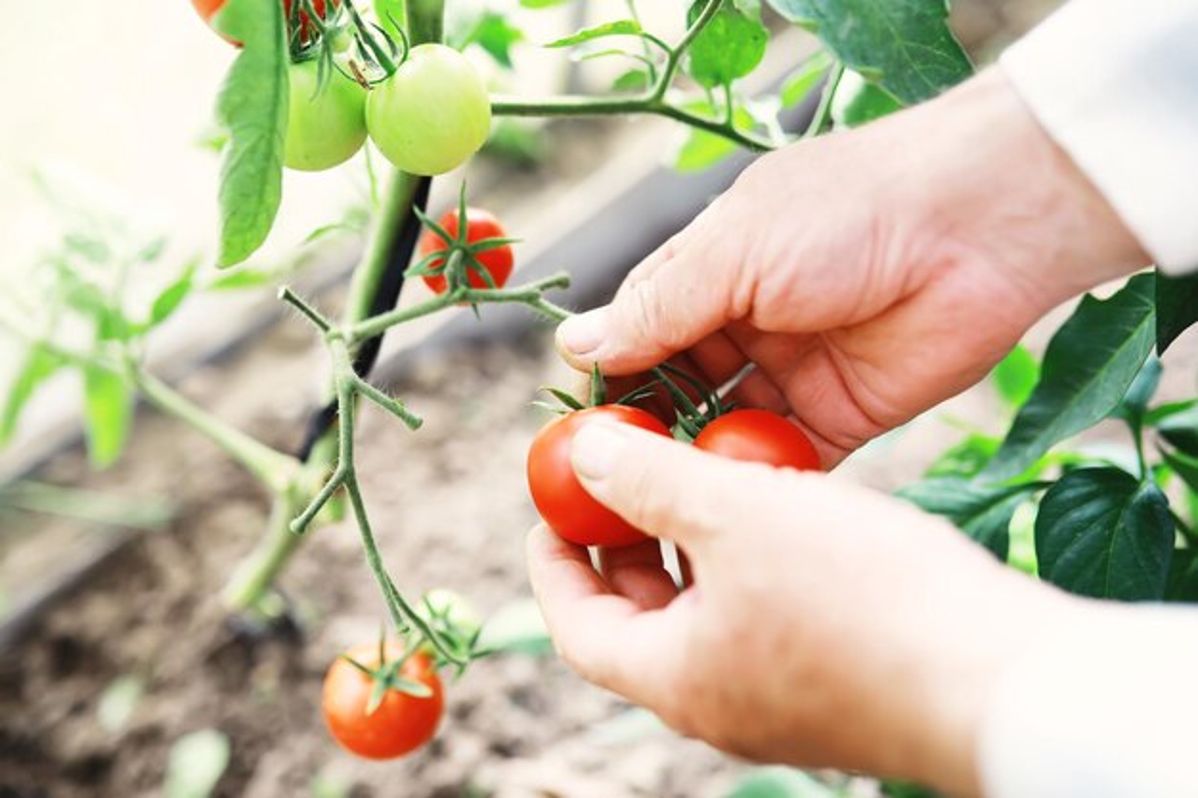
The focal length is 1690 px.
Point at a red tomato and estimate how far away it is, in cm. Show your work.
Location: (567, 487)
Opposite edges: (576, 542), (584, 410)
Span in pixels = √((584 − 576)² + (542 − 410)²) = 132 px
Real span ≈ 3.9 cm
Distance from the camera = focal length × real span / span in pixels = 1690 × 3.9 / 132 = 49.9 cm
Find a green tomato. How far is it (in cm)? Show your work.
Location: (429, 111)
Opposite edges: (399, 167), (462, 56)
Span in pixels = √((462 − 399)² + (167 − 56)²) = 128 px
Real span ≈ 3.4 cm
Distance from the camera = focal length × real span / span in pixels = 1690 × 3.4 / 128 = 44.9 cm
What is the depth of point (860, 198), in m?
0.49
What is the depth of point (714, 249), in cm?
50.8
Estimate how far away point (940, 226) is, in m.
0.50
